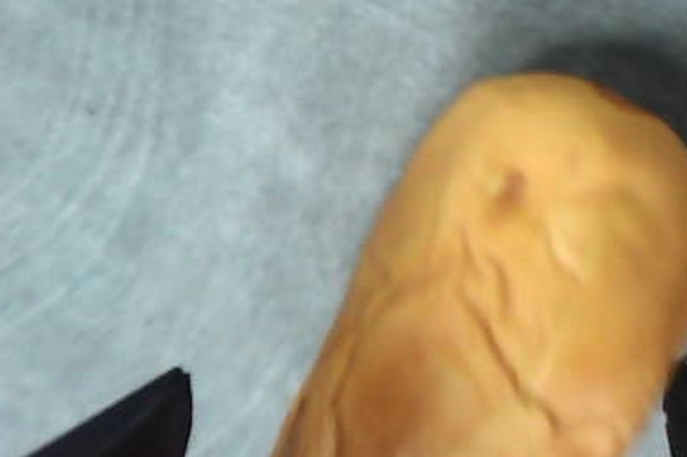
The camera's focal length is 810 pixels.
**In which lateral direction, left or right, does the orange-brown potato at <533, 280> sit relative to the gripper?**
Right

